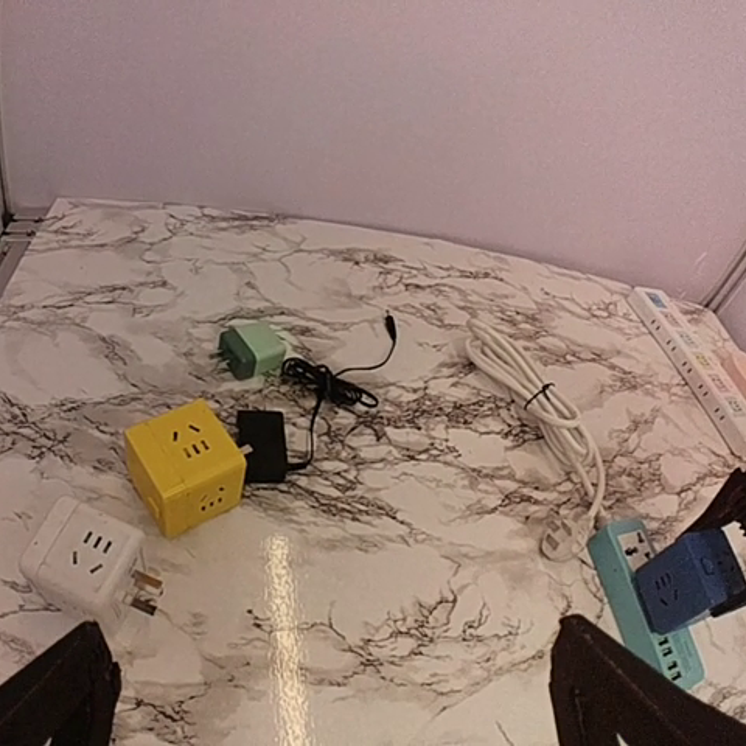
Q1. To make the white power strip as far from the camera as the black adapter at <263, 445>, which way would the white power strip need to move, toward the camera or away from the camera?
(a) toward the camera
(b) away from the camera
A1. (a) toward the camera

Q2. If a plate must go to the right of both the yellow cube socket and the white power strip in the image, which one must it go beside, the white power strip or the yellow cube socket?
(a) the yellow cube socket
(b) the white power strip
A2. (b) the white power strip

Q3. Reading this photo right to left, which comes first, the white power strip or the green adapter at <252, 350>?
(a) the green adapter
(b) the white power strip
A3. (b) the white power strip

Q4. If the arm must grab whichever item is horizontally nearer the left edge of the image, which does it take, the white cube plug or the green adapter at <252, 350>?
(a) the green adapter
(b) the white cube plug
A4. (b) the white cube plug

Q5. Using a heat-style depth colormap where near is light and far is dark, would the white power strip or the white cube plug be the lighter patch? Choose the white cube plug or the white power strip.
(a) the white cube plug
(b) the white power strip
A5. (a) the white cube plug

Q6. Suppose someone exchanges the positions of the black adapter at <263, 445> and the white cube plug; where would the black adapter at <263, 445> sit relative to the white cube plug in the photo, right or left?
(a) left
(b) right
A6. (a) left

